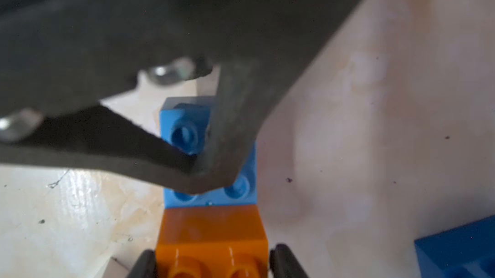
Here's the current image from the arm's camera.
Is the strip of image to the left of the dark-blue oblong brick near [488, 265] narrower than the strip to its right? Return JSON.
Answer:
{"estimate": "no"}
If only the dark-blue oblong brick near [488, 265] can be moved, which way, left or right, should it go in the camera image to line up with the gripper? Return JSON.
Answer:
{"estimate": "left"}
